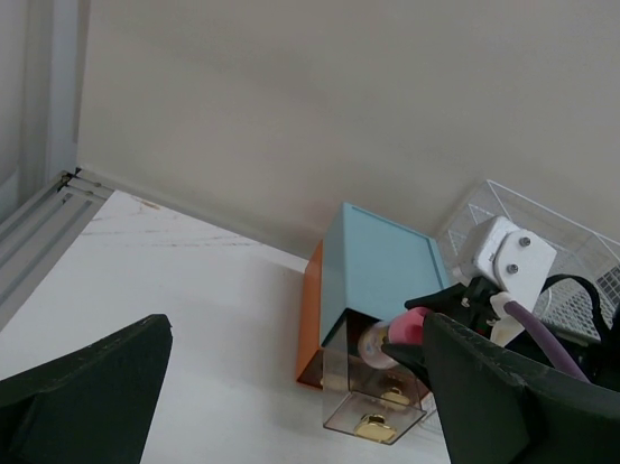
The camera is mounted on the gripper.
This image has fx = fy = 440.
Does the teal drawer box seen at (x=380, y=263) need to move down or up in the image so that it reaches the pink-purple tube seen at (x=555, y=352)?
Down.
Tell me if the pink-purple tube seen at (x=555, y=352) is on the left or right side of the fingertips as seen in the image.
Right.
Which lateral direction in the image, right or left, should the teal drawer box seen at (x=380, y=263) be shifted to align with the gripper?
Left.
